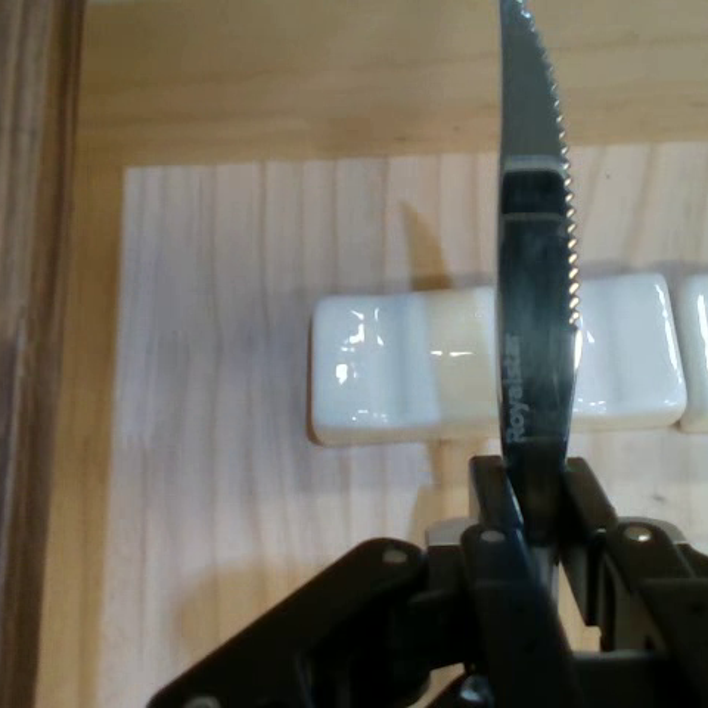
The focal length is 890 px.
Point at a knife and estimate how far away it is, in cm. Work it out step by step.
Pixel: (539, 283)
Edge pixels: (497, 286), (576, 285)
Span in the image = √((576 - 497)² + (286 - 285)²) = 79 px
Actual span ≈ 1.4 cm
Distance = focal length · actual span / span in the image = 890 · 1.4 / 79 = 15.8 cm
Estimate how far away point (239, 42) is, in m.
0.230
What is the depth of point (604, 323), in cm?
25.7
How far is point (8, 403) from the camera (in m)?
0.170
